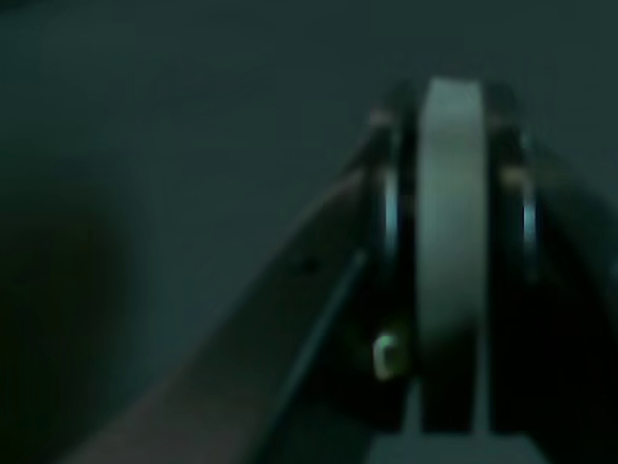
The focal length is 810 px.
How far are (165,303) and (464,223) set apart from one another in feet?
0.413

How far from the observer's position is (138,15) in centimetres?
21.8

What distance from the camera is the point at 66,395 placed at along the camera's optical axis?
19.2 cm

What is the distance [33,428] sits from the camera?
188mm

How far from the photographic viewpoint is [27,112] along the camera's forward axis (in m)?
0.203

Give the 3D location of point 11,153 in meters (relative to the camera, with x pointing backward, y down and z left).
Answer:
(-0.200, -0.018, 0.066)

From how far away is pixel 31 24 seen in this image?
0.683 ft

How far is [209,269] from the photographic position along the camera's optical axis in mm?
208

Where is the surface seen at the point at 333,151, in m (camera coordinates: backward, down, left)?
(-0.226, -0.022, -0.008)

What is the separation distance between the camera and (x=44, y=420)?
189mm

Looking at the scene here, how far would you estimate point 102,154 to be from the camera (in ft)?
0.677

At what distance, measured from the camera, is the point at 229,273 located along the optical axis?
20.9 centimetres

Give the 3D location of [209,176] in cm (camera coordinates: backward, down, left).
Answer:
(-21.4, -1.4, 2.4)
